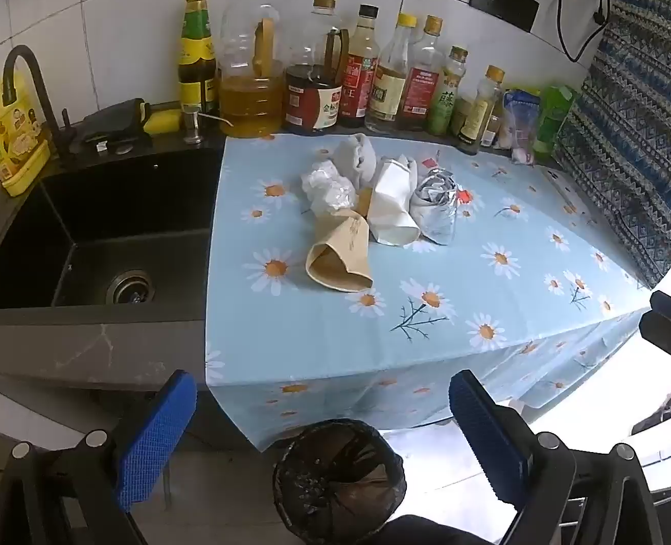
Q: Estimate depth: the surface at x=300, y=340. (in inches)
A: ~11.5 in
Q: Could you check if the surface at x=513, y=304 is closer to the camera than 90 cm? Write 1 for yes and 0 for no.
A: 1
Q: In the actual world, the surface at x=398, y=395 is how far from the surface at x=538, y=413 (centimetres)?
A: ~72.6 cm
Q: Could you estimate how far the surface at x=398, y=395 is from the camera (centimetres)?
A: ~40.4 cm
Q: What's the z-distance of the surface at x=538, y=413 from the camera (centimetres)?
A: ~77.5 cm
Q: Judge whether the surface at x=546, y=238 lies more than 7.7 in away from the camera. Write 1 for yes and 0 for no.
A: 1
